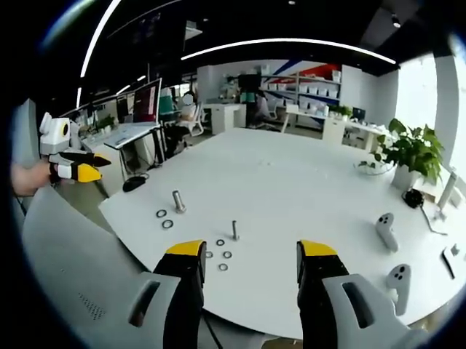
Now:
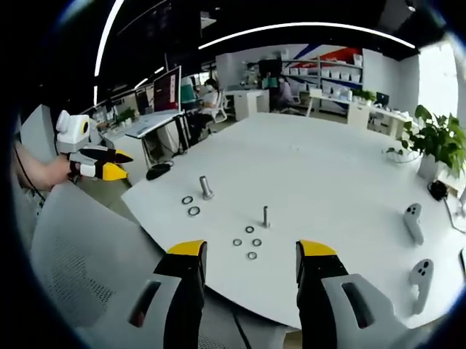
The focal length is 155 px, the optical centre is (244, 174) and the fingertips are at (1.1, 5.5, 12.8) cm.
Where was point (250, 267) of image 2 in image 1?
[222, 277]
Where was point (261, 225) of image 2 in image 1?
[230, 238]
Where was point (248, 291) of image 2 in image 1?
[222, 301]
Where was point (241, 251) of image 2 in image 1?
[212, 262]
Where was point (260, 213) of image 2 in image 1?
[229, 227]
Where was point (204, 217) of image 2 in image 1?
[177, 230]
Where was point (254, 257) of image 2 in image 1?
[225, 268]
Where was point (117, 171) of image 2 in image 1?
[92, 172]
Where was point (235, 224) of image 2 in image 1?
[206, 237]
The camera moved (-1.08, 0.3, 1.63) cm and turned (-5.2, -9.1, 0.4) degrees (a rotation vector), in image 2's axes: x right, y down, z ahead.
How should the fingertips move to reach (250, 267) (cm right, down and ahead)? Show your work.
Same point in image 1: (222, 277)
Lens distortion: too large to triangulate
Depth ≈ 24.8 cm
Right of the camera ≈ 1.0 cm
Down from the camera ≈ 17.1 cm
Offset = (right, down, depth) - fingertips = (1.0, 17.1, 24.8) - (1.1, 5.5, 12.8) = (-0.1, 11.6, 12.0) cm
Between the fingers? no
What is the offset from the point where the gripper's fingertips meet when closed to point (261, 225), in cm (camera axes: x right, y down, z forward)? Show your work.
Same point in image 1: (230, 238)
Lens distortion: small
Corrected for the turn = (230, 238) rotated by (5.2, 9.1, -0.4) degrees = (255, 222)
Disparity in x = 255 - 261 = -6 px, too small to triangulate
Depth ≈ 32.9 cm
Right of the camera ≈ 3.7 cm
Down from the camera ≈ 11.2 cm
Offset = (right, down, depth) - fingertips = (3.7, 11.2, 32.9) - (1.1, 5.5, 12.8) = (2.6, 5.7, 20.1) cm
Between the fingers? no
